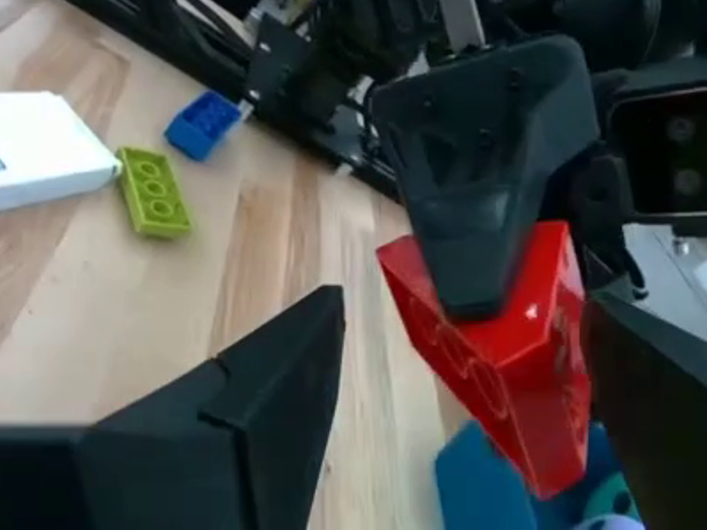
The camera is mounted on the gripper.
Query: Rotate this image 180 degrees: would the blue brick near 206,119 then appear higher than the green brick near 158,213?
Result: no
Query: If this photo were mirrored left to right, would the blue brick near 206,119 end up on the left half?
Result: no
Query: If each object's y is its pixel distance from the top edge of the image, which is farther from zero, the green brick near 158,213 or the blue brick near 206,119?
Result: the green brick
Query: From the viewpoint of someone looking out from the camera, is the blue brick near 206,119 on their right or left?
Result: left
